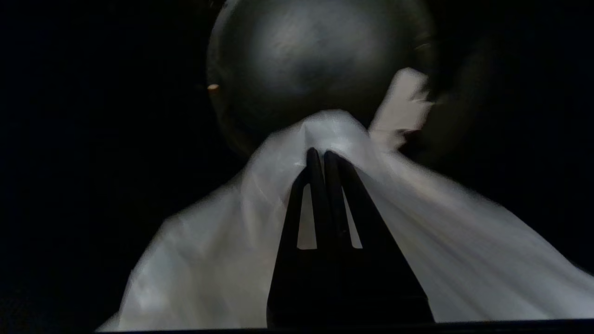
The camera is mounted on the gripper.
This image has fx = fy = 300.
Operator: Given 60 cm, is the spot at x=272, y=105 nearer the camera than that?
Robot: yes
Operator: Find the distance between the spot at x=280, y=114 and the camera. Give it in cm.
Robot: 28.0 cm
Operator: Is the gap between the camera and the spot at x=246, y=125 smaller than 20 cm?
Robot: no
Operator: Give an estimate of the distance between the spot at x=280, y=114 and the spot at x=272, y=105. Give it in cm.
Robot: 1.1 cm
Operator: The spot at x=221, y=21 — depth in cm?
Robot: 24.5 cm
